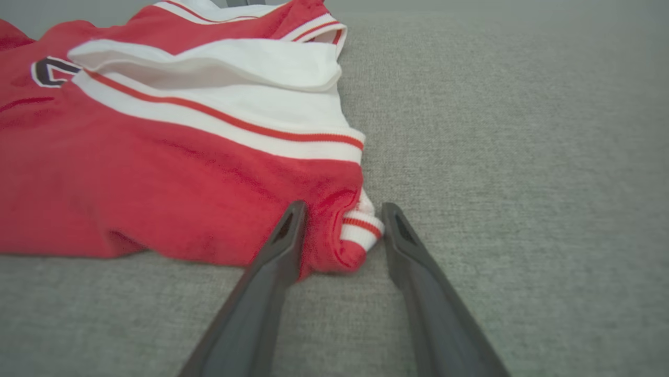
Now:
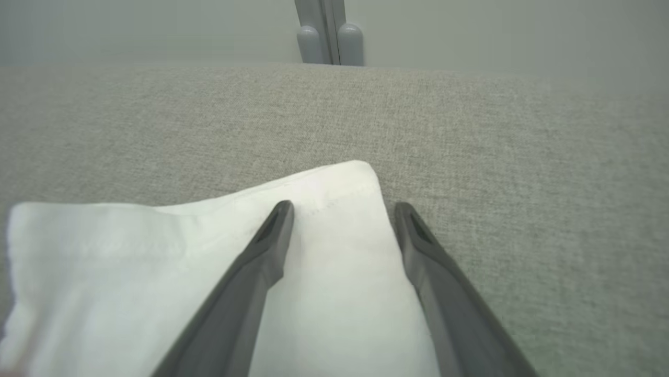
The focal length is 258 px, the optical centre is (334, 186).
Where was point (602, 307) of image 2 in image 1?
[374, 40]
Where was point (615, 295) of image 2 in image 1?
[381, 37]
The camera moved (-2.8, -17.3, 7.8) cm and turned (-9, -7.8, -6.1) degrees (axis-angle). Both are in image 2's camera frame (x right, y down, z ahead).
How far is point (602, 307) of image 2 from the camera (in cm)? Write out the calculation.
Match in image 1: (374, 40)
Lens distortion: too large to triangulate
Depth: about 8.6 cm
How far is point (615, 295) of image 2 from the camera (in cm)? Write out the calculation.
Match in image 1: (381, 37)
Lens distortion: too large to triangulate
Depth: about 8.7 cm
